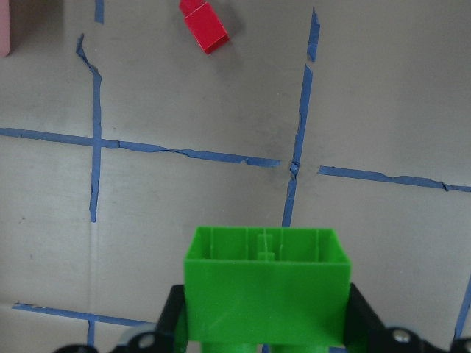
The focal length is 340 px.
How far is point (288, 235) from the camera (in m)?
0.157
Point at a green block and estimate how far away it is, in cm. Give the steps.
Location: (272, 286)
Endpoints: (185, 289), (349, 289)
Apparent span = 349 − 185 = 164 px
Physical span ≈ 6.4 cm
Depth = focal length × physical span ÷ apparent span = 340 × 6.4 ÷ 164 = 13.3 cm
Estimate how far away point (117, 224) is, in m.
0.433
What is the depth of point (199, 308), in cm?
13.7
